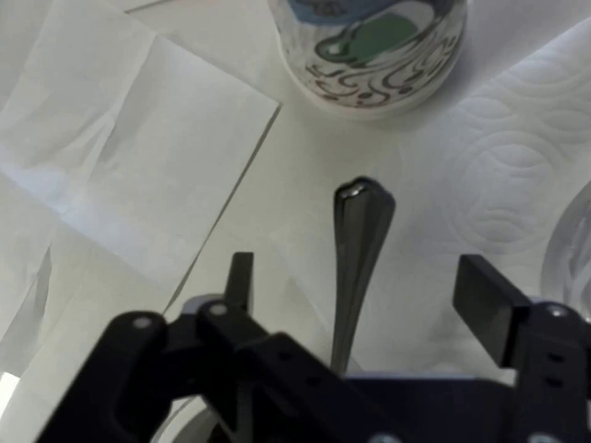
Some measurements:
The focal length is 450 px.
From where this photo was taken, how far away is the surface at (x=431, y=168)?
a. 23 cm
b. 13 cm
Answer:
a.
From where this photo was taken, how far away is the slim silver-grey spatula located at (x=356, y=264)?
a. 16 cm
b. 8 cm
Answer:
a.
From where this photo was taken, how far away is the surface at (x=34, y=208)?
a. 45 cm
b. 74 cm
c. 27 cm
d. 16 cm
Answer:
c.
